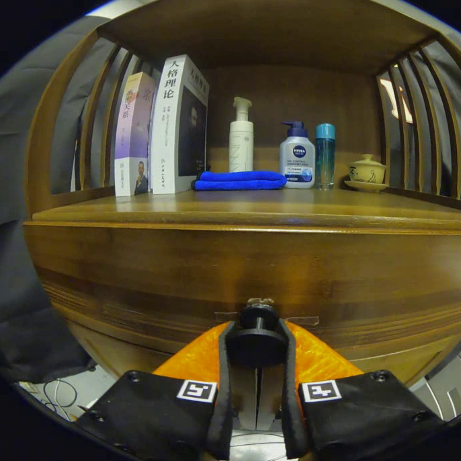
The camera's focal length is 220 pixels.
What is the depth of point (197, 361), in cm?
9.1
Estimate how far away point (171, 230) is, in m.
0.139
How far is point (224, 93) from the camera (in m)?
0.389
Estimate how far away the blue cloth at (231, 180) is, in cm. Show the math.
Real size ~ 13.1 cm
Endpoints: (195, 181), (285, 180)
Size in pixels = sqrt((285 - 195)**2 + (181 - 180)**2) = 90 px
Depth = focal length * real size / size in pixels = 220 * 13.1 / 90 = 32.0 cm
